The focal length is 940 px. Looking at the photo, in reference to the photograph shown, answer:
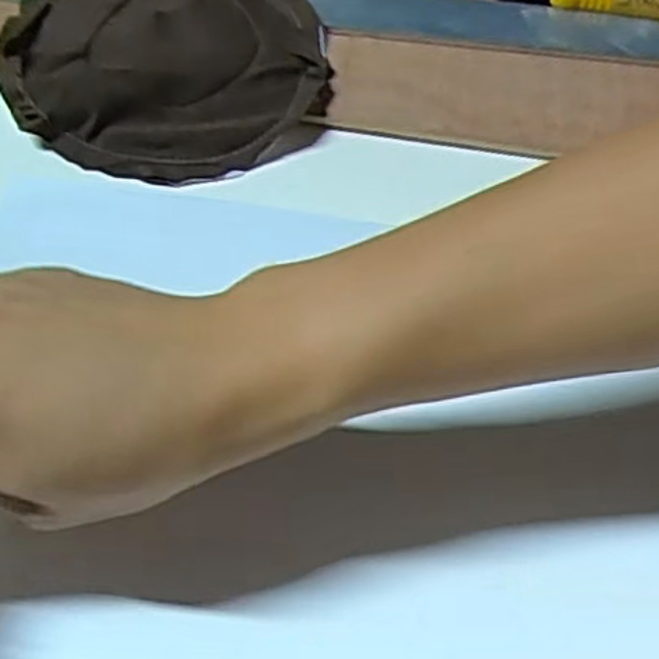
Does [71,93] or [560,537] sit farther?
[71,93]

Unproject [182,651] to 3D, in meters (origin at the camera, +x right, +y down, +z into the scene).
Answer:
(-0.050, 0.109, 0.328)

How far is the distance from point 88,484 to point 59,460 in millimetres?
11

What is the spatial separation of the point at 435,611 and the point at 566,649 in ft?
0.155

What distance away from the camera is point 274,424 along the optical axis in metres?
0.280

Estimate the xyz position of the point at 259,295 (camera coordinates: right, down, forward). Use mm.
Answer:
(-22, -11, 292)

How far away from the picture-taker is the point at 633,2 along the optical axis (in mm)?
516

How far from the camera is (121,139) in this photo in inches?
18.02

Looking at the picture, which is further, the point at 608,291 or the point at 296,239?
the point at 296,239

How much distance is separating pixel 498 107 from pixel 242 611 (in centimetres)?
27.8

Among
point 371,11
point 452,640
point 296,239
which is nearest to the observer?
point 452,640

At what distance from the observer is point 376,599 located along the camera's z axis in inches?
13.38

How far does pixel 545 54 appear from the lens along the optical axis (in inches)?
19.95

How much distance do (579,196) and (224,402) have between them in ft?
0.388

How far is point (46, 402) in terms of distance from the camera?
0.267 meters

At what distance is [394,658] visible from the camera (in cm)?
33.3

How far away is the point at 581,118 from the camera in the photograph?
1.568 ft

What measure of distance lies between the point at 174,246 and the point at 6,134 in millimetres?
117

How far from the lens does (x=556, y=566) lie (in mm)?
347

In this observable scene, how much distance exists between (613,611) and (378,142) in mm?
251

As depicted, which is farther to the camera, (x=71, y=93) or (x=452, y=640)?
(x=71, y=93)

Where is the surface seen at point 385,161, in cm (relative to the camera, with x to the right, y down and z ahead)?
(2.8, -8.4, 47.1)

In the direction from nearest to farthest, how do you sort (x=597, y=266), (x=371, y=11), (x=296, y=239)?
(x=597, y=266), (x=296, y=239), (x=371, y=11)
